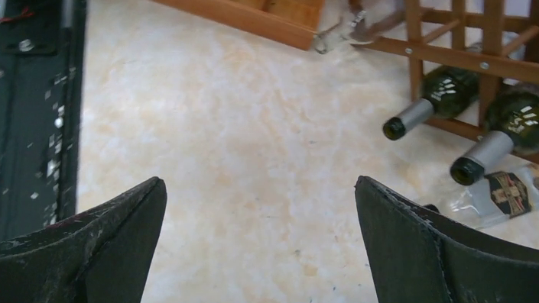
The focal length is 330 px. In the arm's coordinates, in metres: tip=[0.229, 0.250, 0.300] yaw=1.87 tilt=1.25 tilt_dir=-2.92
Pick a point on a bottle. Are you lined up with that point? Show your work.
Bottle: at (451, 83)
Going straight down, the gripper lands at: (213, 237)
Offset right in the picture ≈ 0.292 m
Offset up in the picture ≈ 0.194 m
Picture right, in the arm's axes = (cos(yaw), sin(yaw)) = (cos(1.87), sin(1.87)) = (-0.295, 0.956)
Picture up, in the arm's axes = (-sin(yaw), cos(yaw)) = (-0.956, -0.295)
Move = offset right * picture right + offset up * picture up = 0.292 * (-0.295, 0.956) + 0.194 * (-0.956, -0.295) = (-0.272, 0.222) m
Goal = tip + move = (0.229, 0.250) + (-0.272, 0.222) = (-0.043, 0.472) m
Distance to move = sqrt((-0.272)^2 + 0.222^2) = 0.351 m
Lined up (within 0.02 m)? 0.351 >= 0.02, so no
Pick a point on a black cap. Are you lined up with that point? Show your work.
Black cap: at (466, 169)
Going straight down, the gripper lands at: (213, 237)
Offset right in the picture ≈ 0.233 m
Offset up in the picture ≈ 0.056 m
Picture right, in the arm's axes = (cos(yaw), sin(yaw)) = (cos(1.87), sin(1.87)) = (-0.295, 0.956)
Picture up, in the arm's axes = (-sin(yaw), cos(yaw)) = (-0.956, -0.295)
Move = offset right * picture right + offset up * picture up = 0.233 * (-0.295, 0.956) + 0.056 * (-0.956, -0.295) = (-0.122, 0.206) m
Goal = tip + move = (0.229, 0.250) + (-0.122, 0.206) = (0.107, 0.456) m
Distance to move = sqrt((-0.122)^2 + 0.206^2) = 0.239 m
Lined up (within 0.02 m)? 0.239 >= 0.02, so no
